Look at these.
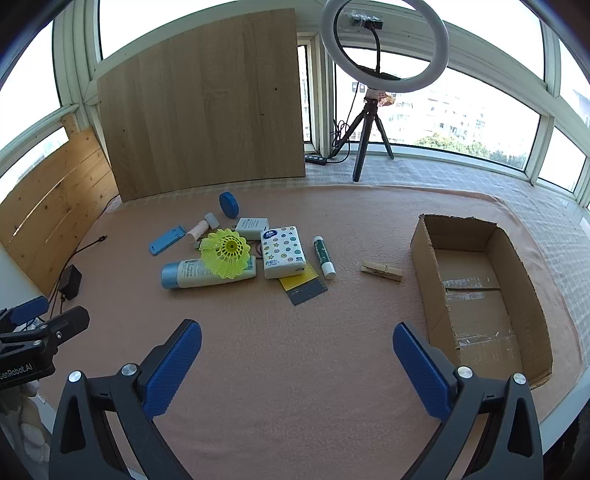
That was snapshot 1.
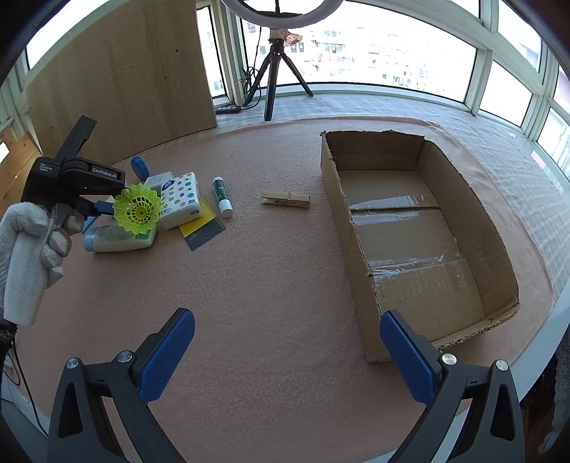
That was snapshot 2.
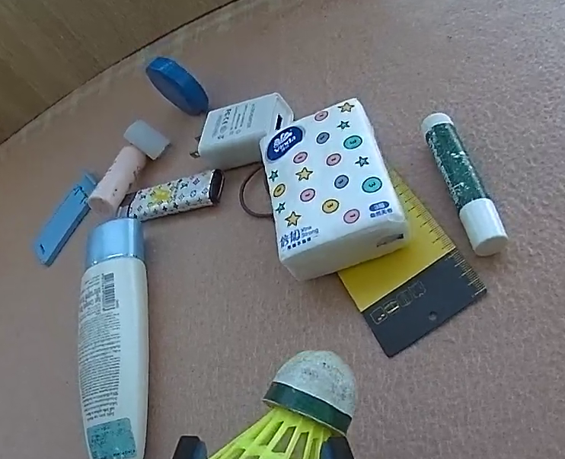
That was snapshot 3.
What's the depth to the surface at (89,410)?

0.216 m

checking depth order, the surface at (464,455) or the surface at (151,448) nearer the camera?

the surface at (464,455)

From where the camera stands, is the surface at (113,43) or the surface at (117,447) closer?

the surface at (117,447)

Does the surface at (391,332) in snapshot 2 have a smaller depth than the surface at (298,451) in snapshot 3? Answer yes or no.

yes

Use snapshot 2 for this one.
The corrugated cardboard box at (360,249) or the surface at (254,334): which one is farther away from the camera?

the surface at (254,334)

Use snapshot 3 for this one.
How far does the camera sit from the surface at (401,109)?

0.239 m

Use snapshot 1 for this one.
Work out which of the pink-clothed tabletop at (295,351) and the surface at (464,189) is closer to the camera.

the pink-clothed tabletop at (295,351)

